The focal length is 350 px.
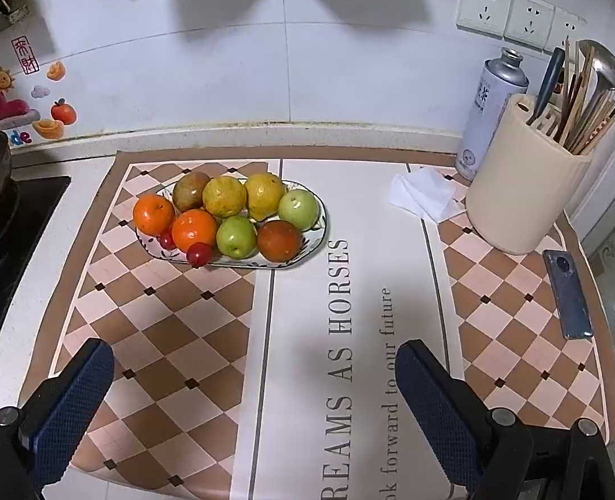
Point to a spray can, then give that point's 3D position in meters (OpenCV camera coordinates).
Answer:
(489,113), at (0.296, -0.209, 0.471)

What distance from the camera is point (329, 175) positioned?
0.577 metres

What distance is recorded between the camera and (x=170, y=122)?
0.580 metres

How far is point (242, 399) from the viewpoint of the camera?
1.206 feet

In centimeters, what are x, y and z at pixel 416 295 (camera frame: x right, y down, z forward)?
(14.7, 6.0, 45.2)

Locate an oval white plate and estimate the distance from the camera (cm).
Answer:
[315, 237], 47.5 cm

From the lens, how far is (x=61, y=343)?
15.09 inches

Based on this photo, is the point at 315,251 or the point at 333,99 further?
the point at 333,99

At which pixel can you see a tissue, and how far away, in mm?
(422,193), 532 mm

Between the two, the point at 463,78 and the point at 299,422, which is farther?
the point at 463,78

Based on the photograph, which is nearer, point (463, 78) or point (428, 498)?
point (428, 498)

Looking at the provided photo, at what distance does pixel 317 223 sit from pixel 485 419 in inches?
16.70

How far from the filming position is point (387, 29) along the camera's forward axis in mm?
443

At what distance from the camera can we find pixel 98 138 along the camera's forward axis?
1.902 ft

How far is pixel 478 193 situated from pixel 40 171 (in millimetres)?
864

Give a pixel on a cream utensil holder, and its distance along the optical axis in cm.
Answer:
(526, 193), 40.9 cm

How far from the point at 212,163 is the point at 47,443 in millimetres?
579

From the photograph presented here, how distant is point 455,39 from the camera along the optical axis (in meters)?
0.444

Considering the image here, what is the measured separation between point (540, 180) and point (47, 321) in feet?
2.351

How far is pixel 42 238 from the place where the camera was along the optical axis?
0.487 m

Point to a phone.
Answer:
(567, 294)

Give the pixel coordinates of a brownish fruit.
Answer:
(191, 190)

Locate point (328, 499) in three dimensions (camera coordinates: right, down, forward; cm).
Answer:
(3.3, 26.4, 30.4)
